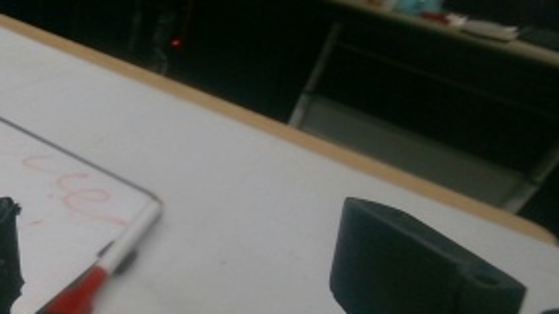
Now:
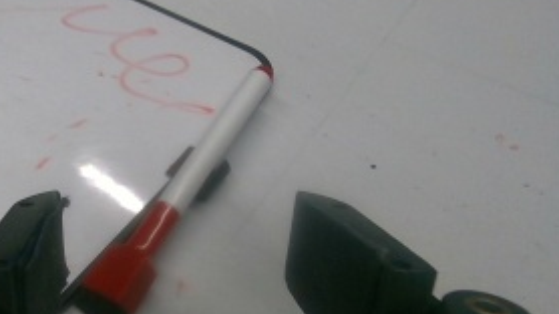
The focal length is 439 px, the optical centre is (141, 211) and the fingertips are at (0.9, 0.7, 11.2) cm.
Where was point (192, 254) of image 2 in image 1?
[113, 303]
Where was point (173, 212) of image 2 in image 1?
[105, 273]
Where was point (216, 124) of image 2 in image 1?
[128, 228]
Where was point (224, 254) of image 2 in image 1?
[135, 304]
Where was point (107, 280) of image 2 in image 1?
[64, 305]
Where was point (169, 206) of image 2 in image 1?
[103, 269]
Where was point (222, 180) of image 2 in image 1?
[132, 262]
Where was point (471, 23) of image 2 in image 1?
[276, 192]
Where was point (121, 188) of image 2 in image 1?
[67, 261]
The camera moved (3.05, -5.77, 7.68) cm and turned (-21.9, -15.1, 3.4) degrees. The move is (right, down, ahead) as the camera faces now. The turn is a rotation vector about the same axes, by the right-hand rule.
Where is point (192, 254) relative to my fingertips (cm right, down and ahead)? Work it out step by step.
Same point in image 1: (113, 303)
Lens distortion: small
Corrected for the turn = (113, 303) rotated by (21.9, 15.1, -3.4) degrees = (232, 130)
Shift in y = 130 - 254 = -124 px
Pixels from centre = 130 - 211 = -81 px
Depth = (focal length × move down - pixels from centre × move ahead) / shift = (439 × (-5.77) - (-81) × 7.68) / (-124) = (-2533.03 - (-622.08)) / (-124) = -1910.95 / (-124) = 15.4 cm
Right of the camera = (x - centre x) × depth / focal length = (192 - 141) × 15.4 / 439 = 1.8 cm
Down from the camera = (y - centre y) × depth / focal length = (254 - 211) × 15.4 / 439 = 1.5 cm
From the fingertips = (right, down, depth) - fingertips = (1.8, 1.5, 15.4) - (0.9, 0.7, 11.2) = (0.9, 0.8, 4.2) cm
Is that point where the fingertips would close? no
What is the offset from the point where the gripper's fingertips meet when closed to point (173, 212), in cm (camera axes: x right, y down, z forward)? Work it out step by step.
Same point in image 1: (105, 273)
Lens distortion: small
Corrected for the turn = (105, 273) rotated by (21.9, 15.1, -3.4) degrees = (222, 100)
Shift in y = 100 - 212 = -112 px
Pixels from centre = 100 - 211 = -111 px
Depth = (focal length × move down - pixels from centre × move ahead) / shift = (439 × (-5.77) - (-111) × 7.68) / (-112) = (-2533.03 - (-852.48)) / (-112) = -1680.55 / (-112) = 15.0 cm
Right of the camera = (x - centre x) × depth / focal length = (173 - 141) × 15.0 / 439 = 1.1 cm
Down from the camera = (y - centre y) × depth / focal length = (212 - 211) × 15.0 / 439 = 0.0 cm
From the fingertips = (right, down, depth) - fingertips = (1.1, 0.0, 15.0) - (0.9, 0.7, 11.2) = (0.2, -0.7, 3.8) cm
Is that point where the fingertips would close? no
